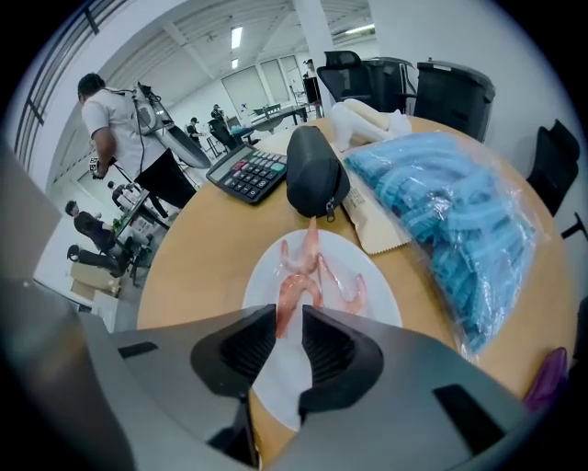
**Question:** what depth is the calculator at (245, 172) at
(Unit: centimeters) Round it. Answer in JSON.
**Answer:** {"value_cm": 23}

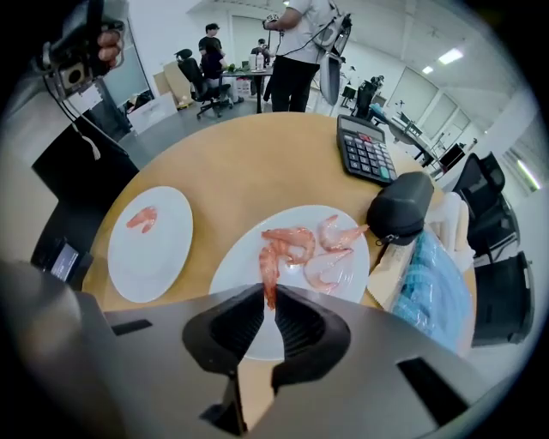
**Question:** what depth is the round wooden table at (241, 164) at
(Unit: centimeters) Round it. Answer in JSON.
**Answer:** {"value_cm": 18}

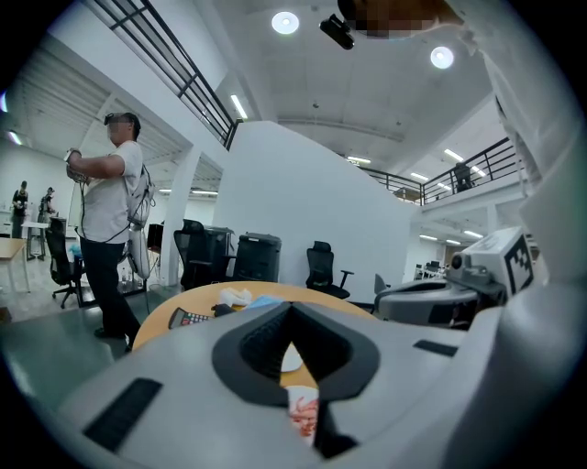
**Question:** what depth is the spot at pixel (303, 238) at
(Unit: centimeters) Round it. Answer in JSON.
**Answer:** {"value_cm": 242}

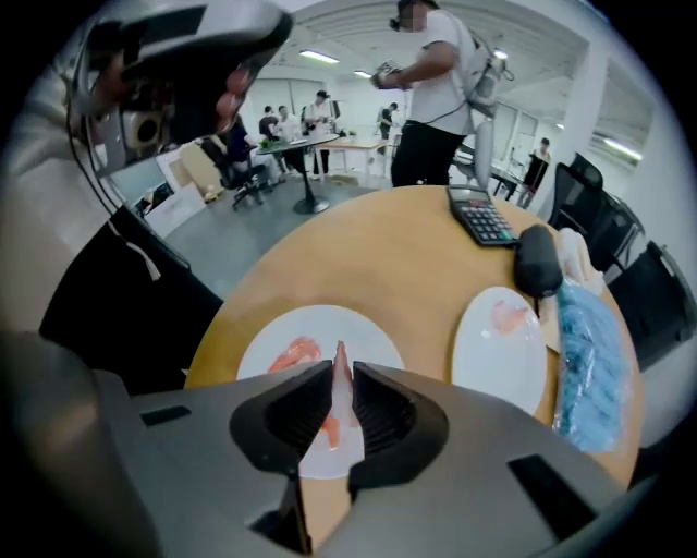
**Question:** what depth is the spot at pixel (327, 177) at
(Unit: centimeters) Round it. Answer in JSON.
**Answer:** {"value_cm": 245}

